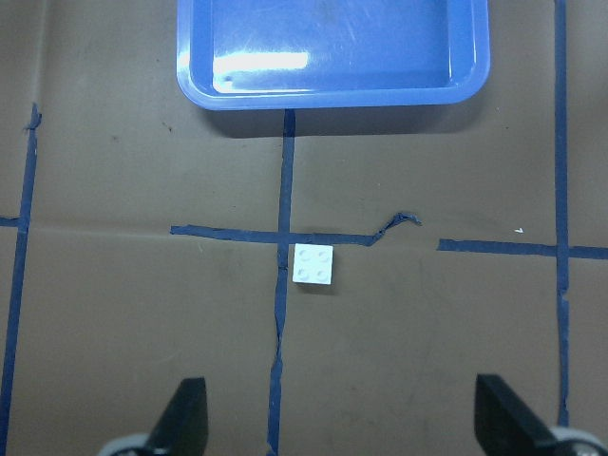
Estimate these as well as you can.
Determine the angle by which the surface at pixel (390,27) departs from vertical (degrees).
~90 deg.
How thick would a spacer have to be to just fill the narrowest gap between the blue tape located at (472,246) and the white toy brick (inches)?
~4 in.
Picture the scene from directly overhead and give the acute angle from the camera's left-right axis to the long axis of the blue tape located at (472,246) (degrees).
~4 deg.
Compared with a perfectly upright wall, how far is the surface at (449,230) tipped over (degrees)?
~90 deg.
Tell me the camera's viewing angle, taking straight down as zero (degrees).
~6 deg.
